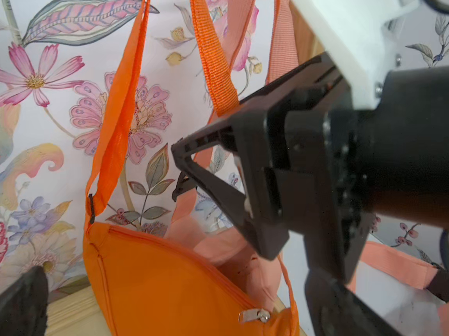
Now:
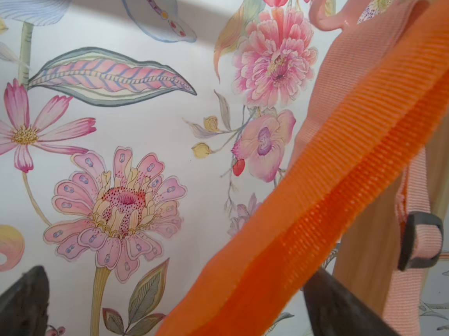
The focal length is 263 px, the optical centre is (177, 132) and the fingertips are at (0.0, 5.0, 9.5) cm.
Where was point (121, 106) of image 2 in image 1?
[98, 40]
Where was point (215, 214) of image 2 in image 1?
[197, 105]
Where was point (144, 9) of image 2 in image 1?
out of view
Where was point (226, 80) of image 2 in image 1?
out of view
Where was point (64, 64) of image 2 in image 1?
[43, 19]
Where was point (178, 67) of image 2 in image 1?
out of view
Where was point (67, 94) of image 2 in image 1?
[53, 42]
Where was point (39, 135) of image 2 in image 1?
[45, 79]
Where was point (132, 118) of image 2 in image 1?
[110, 48]
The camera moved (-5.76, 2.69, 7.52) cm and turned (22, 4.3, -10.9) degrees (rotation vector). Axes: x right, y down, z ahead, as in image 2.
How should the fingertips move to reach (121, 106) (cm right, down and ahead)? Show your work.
In image 1: (98, 40)
Lens distortion: small, but non-square pixels can throw off triangulation
Estimated depth ≈ 26.5 cm
Right of the camera = (x - centre x) × depth / focal length = (121 - 177) × 26.5 / 263 = -5.6 cm
Down from the camera = (y - centre y) × depth / focal length = (106 - 132) × 26.5 / 263 = -2.6 cm
Offset = (right, down, depth) - fingertips = (-5.6, -2.6, 26.5) - (0.0, 5.0, 9.5) = (-5.6, -7.6, 17.0) cm
Between the fingers? no
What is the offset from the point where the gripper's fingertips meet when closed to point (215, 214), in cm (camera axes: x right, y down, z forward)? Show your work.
In image 1: (197, 105)
Lens distortion: small
Without the rotation = (197, 105) rotated by (-22, -4.3, 10.9) degrees = (172, 210)
Shift in x = 172 - 215 = -43 px
Pixels from centre = 172 - 177 = -5 px
Depth = (focal length × move right - pixels from centre × move ahead) / shift = (263 × (-5.76) - (-5) × 7.52) / (-43) = (-1514.88 - (-37.6)) / (-43) = -1477.28 / (-43) = 34.4 cm
Right of the camera ≈ 4.9 cm
Down from the camera ≈ 10.1 cm
Offset = (right, down, depth) - fingertips = (4.9, 10.1, 34.4) - (0.0, 5.0, 9.5) = (4.9, 5.1, 24.9) cm
Between the fingers? no
